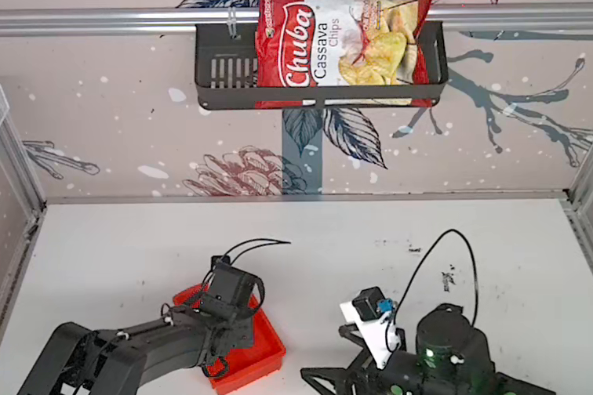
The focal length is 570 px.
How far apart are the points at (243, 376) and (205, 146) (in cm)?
50.8
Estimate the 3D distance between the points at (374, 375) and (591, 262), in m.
0.70
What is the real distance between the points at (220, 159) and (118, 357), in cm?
74.6
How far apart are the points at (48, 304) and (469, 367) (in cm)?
79.7
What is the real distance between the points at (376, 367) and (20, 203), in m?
0.91
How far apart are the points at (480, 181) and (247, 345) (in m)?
0.68
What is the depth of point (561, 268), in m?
1.12
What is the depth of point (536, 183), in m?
1.26
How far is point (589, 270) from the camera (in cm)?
112.1
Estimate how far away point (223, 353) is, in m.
0.76
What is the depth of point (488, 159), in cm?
121.6
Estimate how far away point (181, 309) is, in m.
0.75
